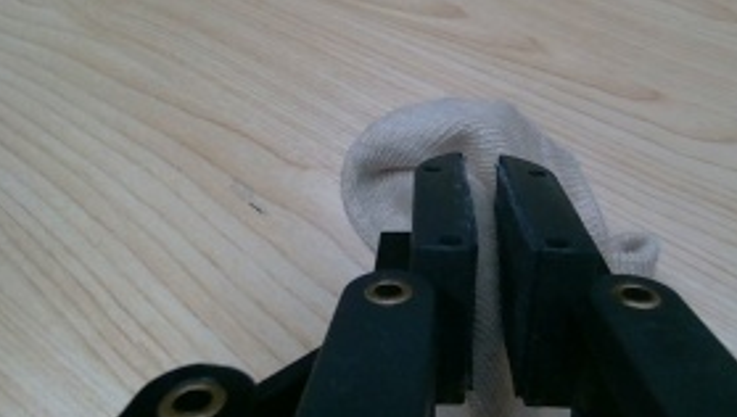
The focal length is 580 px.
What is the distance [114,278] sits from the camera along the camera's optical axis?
0.607 ft

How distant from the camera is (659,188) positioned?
0.577 ft

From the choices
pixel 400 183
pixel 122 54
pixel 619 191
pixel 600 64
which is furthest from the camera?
pixel 122 54

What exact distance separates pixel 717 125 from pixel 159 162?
194 mm

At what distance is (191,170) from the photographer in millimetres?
204

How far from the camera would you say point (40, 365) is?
0.568ft

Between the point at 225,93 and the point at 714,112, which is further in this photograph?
the point at 225,93

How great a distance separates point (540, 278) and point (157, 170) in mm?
164

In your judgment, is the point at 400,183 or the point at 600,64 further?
the point at 600,64

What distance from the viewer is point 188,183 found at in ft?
0.659

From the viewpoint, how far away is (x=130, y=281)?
0.603 feet

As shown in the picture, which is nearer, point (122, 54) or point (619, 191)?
point (619, 191)

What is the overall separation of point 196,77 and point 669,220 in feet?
0.584

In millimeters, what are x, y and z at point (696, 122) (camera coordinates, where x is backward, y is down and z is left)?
(-187, -30, -114)

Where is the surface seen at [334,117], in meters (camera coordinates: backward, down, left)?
(-0.209, -0.033, 0.012)

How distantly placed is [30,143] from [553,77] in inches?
7.55

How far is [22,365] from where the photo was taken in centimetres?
17.4

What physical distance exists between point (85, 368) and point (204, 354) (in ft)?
0.109

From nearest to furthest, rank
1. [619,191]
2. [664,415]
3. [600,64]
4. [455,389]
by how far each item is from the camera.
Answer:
[664,415] → [455,389] → [619,191] → [600,64]

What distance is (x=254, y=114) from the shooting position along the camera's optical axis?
214 millimetres

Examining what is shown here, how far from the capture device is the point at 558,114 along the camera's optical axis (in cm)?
19.7

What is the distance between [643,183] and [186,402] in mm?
160

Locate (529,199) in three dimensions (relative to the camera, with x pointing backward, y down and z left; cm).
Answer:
(-8.9, -0.2, -2.6)
